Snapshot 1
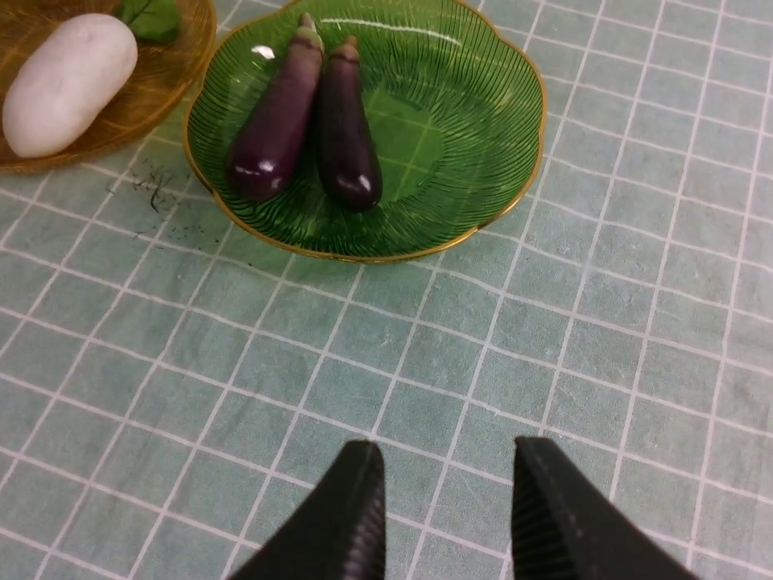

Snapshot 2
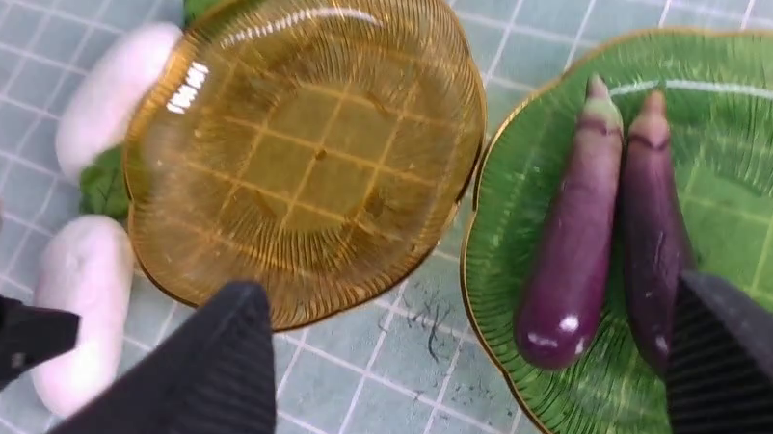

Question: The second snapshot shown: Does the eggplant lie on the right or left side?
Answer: right

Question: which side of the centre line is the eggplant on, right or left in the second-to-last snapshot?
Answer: left

